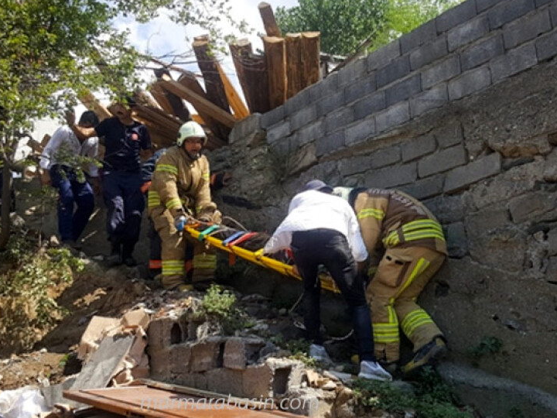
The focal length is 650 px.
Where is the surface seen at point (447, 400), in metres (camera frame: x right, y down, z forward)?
(1.08, 1.23, 4.29)

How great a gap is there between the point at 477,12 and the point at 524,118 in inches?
40.6

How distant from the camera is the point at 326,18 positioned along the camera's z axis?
736 inches

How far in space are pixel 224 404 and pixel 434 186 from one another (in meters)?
2.42

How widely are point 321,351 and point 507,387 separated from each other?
1238mm

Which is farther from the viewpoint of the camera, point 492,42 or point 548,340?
point 492,42

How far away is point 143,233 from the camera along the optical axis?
783 cm

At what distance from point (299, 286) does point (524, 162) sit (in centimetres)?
227

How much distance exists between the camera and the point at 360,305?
464cm

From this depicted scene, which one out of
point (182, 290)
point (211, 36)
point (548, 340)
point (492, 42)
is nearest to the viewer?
point (548, 340)

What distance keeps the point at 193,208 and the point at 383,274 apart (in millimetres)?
2466

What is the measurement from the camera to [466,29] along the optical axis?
5.32 metres

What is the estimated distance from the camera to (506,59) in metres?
4.98

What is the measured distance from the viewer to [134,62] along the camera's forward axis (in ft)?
22.8

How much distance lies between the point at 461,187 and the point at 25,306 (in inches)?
164

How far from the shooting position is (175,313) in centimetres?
528

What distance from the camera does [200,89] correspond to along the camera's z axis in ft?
26.5

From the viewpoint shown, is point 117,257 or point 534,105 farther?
point 117,257

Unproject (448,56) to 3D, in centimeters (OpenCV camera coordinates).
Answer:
(136, -123, 542)

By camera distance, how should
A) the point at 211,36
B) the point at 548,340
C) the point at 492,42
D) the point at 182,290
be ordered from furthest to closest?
the point at 211,36, the point at 182,290, the point at 492,42, the point at 548,340

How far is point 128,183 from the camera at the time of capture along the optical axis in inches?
273

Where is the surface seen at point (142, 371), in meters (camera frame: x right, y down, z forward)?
(-1.10, 1.32, 5.23)

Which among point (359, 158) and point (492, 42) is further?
point (359, 158)
